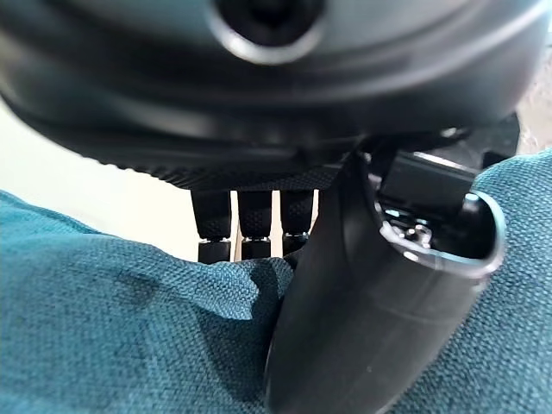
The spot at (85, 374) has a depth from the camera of 7.8 centimeters.
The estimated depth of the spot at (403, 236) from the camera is 6.2 centimeters.
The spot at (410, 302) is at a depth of 5.9 centimeters.
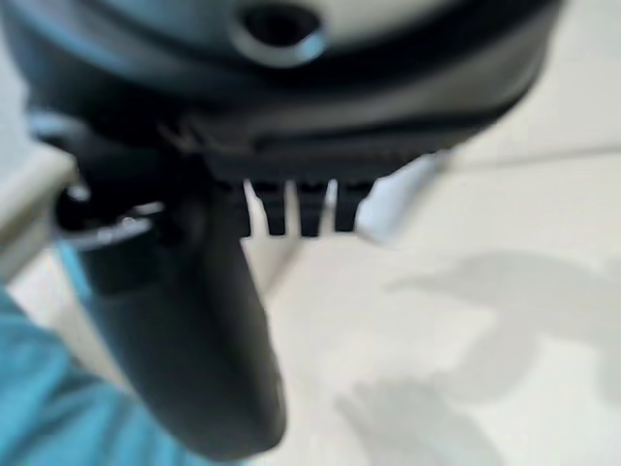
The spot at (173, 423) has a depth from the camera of 8.8 centimeters.
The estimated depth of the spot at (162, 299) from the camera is 6.5 centimeters.
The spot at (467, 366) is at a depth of 27.2 centimeters.
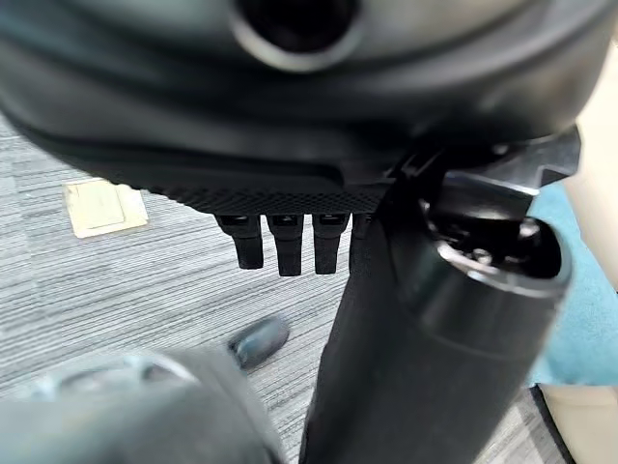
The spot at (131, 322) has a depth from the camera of 54.4 centimeters.
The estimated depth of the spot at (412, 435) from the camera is 6.8 centimeters.
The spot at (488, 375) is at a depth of 5.8 centimeters.
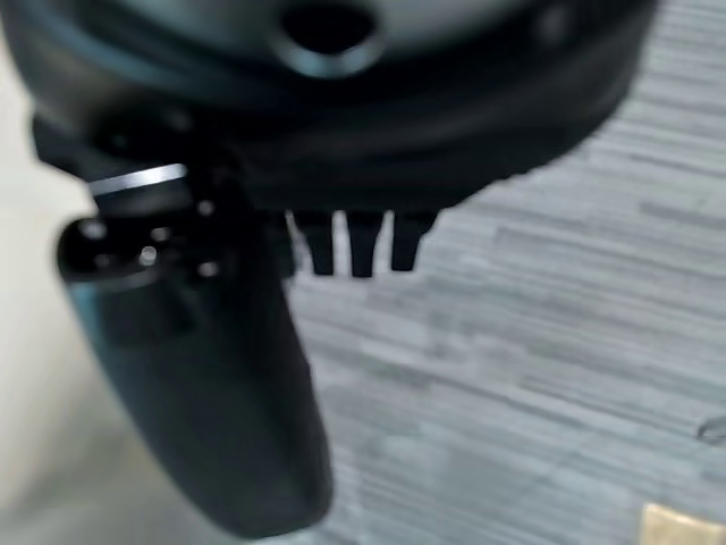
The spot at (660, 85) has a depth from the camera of 79.1 centimeters.
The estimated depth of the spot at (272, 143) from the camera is 5.4 centimeters.
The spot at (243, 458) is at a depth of 7.6 centimeters.
